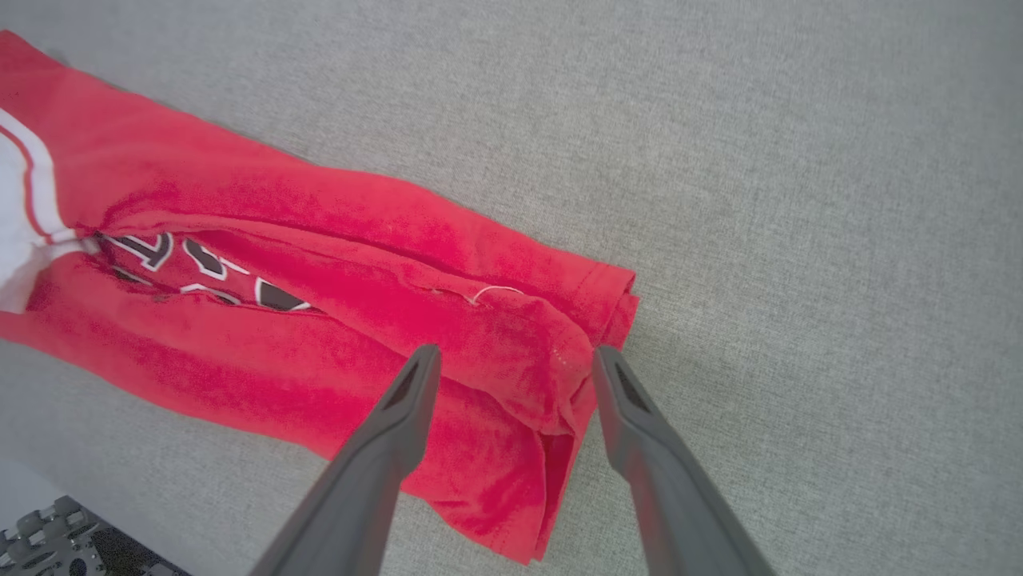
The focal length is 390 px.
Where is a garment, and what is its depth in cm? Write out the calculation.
Location: (253, 273)
Edge pixels: (219, 423), (322, 167)
Size in pixels = √((322 − 219)² + (423 − 167)²) = 276 px
Physical size ≈ 12.9 cm
Depth = focal length × physical size ÷ size in pixels = 390 × 12.9 ÷ 276 = 18.2 cm
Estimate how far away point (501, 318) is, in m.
0.16
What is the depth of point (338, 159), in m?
0.21
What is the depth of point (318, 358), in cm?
17.4
